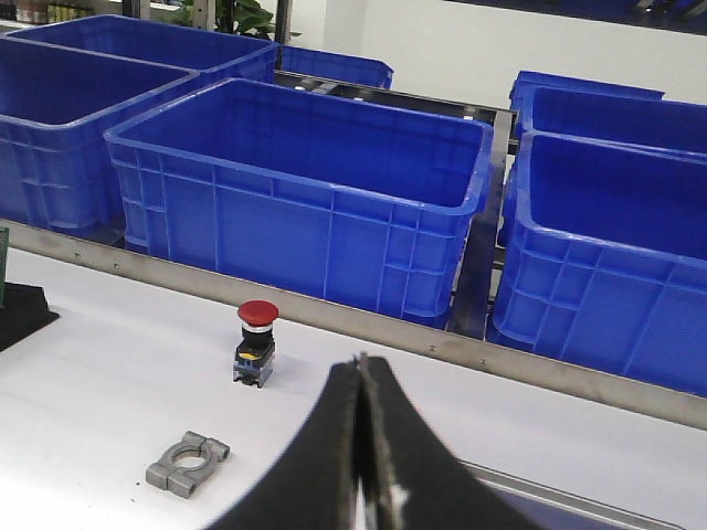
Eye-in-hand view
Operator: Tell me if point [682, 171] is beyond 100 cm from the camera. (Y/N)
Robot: N
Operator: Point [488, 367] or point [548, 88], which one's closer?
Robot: point [488, 367]
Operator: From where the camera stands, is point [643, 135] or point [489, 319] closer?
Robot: point [489, 319]
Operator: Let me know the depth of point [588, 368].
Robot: 57.2 cm
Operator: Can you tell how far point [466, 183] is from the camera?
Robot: 83.0 cm
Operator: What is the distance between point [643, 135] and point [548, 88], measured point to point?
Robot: 19.6 cm
